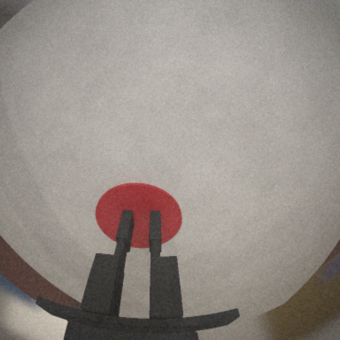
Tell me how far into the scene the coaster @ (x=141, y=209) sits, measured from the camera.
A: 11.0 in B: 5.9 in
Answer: B
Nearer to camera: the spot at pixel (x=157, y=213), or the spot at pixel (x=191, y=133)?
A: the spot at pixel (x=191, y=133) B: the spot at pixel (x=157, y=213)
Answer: A
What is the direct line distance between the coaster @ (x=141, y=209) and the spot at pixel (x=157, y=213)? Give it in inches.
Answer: 0.6 in
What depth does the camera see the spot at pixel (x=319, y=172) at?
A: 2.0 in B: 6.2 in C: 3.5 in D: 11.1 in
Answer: B
